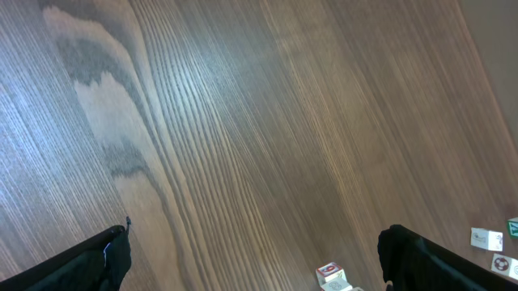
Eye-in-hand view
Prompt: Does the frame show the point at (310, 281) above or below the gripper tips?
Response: below

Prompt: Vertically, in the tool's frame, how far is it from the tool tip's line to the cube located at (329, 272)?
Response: down by 23.6 cm

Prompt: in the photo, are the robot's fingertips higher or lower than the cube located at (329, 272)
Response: higher

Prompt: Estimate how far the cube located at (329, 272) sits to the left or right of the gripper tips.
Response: right by 9.6 cm

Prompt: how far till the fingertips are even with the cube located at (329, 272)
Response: 17.2 cm

